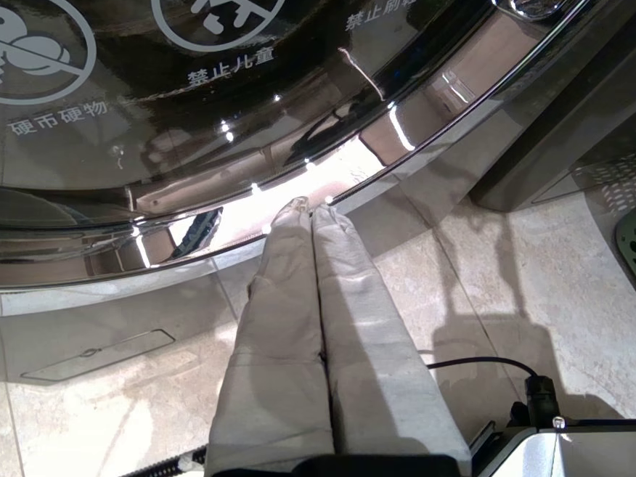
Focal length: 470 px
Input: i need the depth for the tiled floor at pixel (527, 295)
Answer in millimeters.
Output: 743
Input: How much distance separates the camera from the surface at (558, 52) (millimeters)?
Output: 329
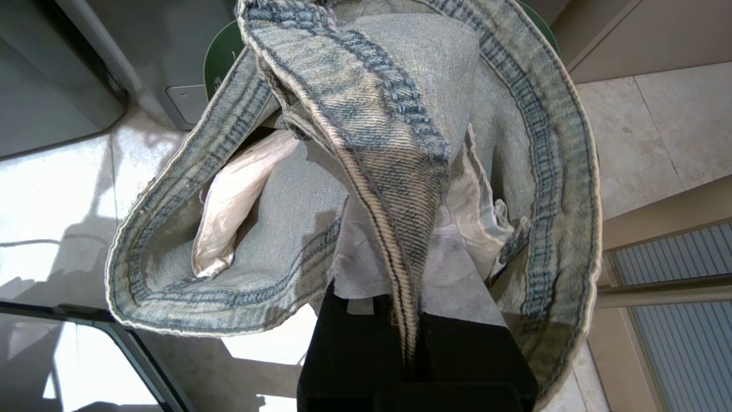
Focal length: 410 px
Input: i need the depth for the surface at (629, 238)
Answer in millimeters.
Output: 561
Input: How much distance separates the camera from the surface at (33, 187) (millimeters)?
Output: 632
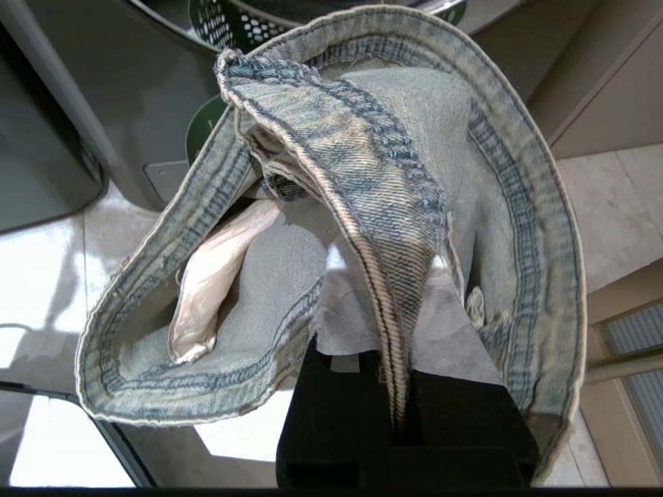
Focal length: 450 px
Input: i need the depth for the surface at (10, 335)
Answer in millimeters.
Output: 651
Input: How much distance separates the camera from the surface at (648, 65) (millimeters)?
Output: 632
